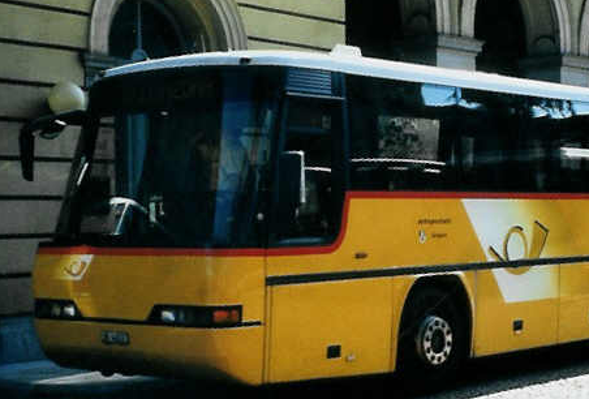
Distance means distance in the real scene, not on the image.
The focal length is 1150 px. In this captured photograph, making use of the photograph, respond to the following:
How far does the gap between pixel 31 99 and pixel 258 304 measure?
6009 millimetres

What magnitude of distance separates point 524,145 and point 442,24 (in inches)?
348

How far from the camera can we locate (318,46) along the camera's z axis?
17759mm

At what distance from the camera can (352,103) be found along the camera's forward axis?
10.2m

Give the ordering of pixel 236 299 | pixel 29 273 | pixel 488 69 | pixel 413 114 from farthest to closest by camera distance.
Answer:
pixel 488 69 > pixel 29 273 > pixel 413 114 > pixel 236 299

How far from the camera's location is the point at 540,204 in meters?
12.2

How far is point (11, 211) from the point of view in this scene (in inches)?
546

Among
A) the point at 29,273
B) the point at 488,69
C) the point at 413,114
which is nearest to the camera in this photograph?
the point at 413,114

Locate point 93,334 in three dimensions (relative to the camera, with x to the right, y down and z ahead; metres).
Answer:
(-1.69, 1.14, 9.74)

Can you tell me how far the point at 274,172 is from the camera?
9.34 meters

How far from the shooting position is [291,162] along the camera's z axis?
9.29 metres

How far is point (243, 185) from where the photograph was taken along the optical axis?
363 inches

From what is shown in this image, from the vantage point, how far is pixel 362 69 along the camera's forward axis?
10.3 metres

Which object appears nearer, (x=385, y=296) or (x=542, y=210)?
(x=385, y=296)

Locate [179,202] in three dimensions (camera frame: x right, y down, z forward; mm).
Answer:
(-927, 27, 9322)

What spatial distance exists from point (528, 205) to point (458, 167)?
1316mm

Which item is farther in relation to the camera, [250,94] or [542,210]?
[542,210]

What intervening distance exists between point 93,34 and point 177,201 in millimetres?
5961

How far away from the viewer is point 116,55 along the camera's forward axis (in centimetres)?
1570

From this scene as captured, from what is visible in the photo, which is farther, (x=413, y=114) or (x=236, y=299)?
(x=413, y=114)

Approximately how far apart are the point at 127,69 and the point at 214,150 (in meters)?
1.38

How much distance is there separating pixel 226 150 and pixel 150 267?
44.3 inches

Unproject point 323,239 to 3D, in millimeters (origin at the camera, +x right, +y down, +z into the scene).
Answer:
(251, 339, 9778)
